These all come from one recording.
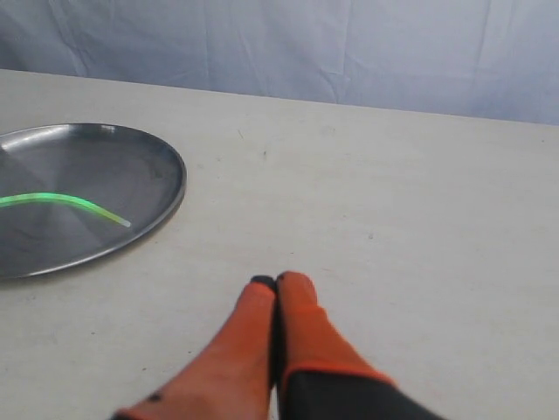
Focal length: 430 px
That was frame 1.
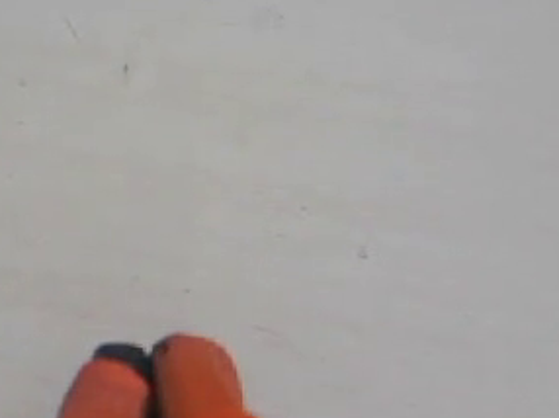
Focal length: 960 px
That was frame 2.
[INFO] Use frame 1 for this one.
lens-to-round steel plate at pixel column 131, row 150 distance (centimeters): 50.5
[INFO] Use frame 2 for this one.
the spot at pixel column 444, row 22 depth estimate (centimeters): 61.1
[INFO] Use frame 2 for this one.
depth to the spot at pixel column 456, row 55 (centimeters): 57.7
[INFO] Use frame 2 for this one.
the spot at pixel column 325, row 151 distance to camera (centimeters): 48.1
